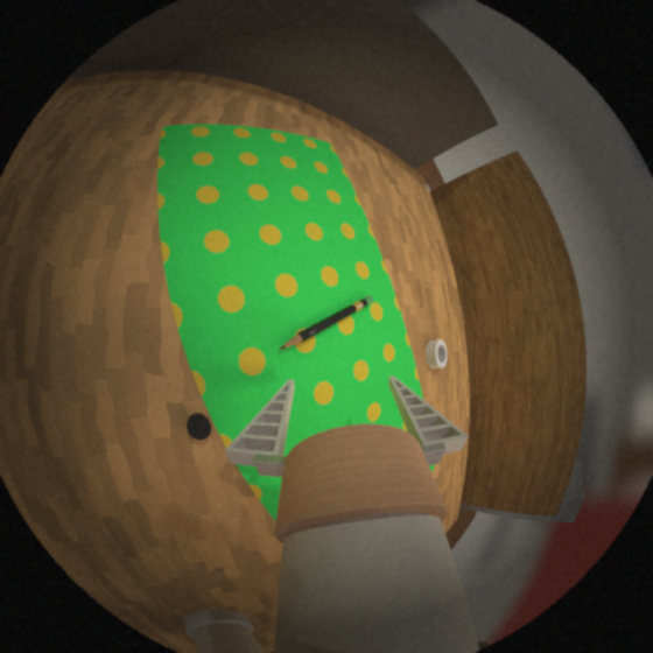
- Find the distance between the pencil at 328,322 and the camera.
- about 22.3 centimetres
- Say the depth of the cap at 198,426.
- about 13.8 centimetres
- Find the depth of the spot at pixel 294,209.
- about 23.2 centimetres
- Depth of the spot at pixel 321,113 from the viewer?
- about 30.8 centimetres
- distance from camera to the spot at pixel 313,113?
- about 29.3 centimetres
- distance camera the spot at pixel 538,394
- about 36.7 centimetres
- In three-dimensional space, how far apart are the pencil at 328,322 and the cap at 198,426?
- about 15.3 centimetres
- So is the spot at pixel 192,215 further from the camera than 7.4 centimetres, would you say? True or false?
- true
